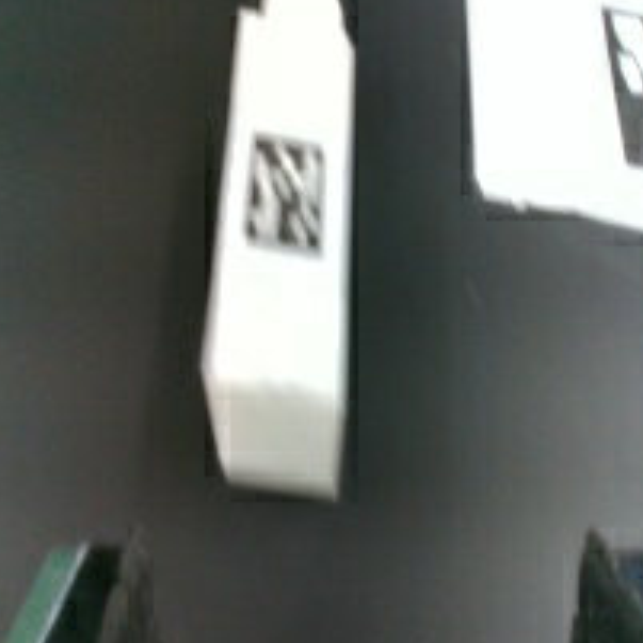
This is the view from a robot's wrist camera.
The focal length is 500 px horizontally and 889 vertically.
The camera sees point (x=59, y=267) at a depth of 15.1 cm.
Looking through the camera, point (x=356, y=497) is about 13.5 cm away.
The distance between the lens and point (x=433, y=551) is 13.1 cm.
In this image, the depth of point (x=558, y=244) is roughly 16.1 cm.
